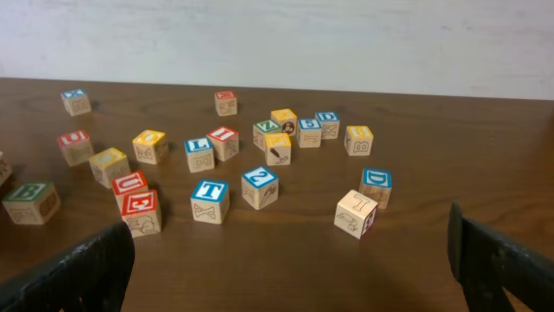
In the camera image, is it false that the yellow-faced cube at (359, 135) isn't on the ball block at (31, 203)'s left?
no
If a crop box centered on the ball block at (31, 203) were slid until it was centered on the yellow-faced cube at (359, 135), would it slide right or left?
right
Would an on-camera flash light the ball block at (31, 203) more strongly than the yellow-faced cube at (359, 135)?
yes
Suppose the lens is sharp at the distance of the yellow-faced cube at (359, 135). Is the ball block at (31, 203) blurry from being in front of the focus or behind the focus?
in front of the focus
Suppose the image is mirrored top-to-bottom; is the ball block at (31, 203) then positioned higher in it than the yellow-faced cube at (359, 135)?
yes
